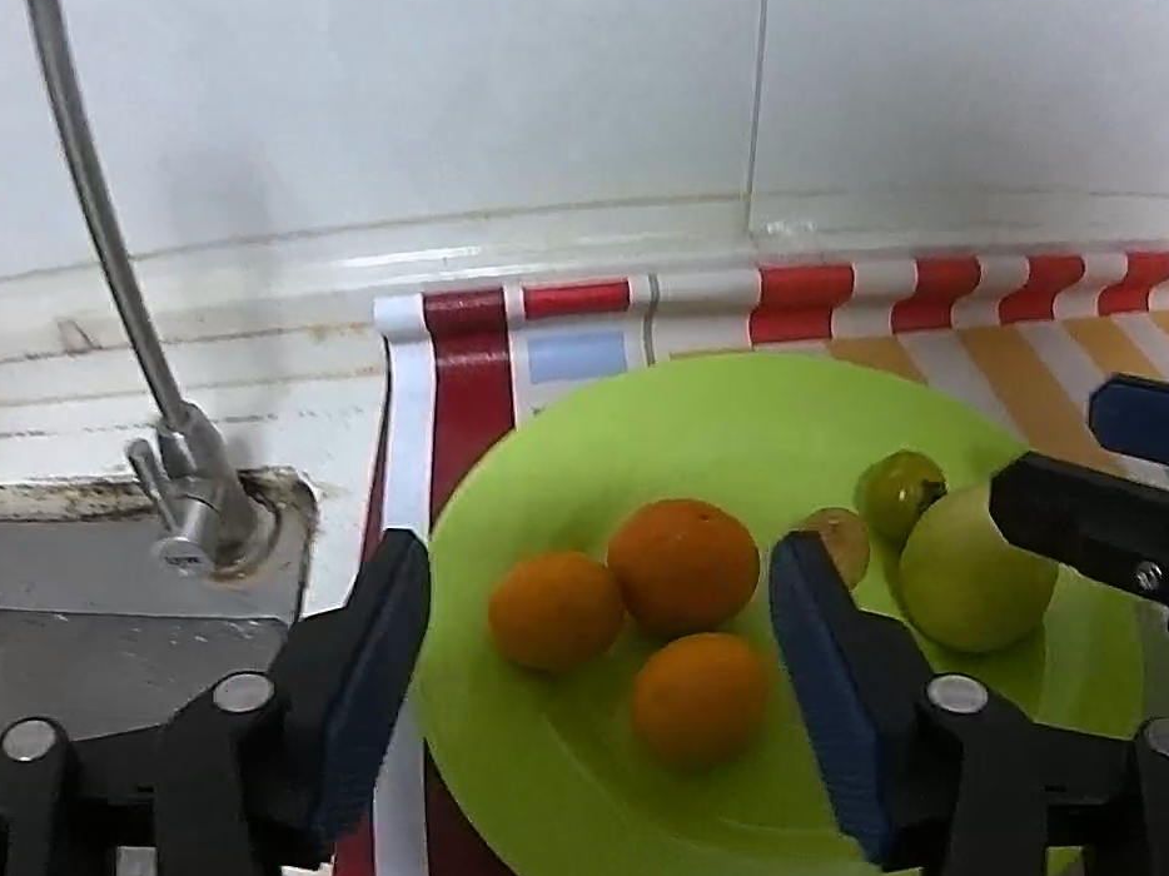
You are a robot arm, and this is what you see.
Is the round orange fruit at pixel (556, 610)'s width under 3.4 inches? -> yep
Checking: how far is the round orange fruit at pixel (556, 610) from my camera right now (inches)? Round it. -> About 7 inches from the camera.
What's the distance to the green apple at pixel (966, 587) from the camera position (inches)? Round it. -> Roughly 7 inches.
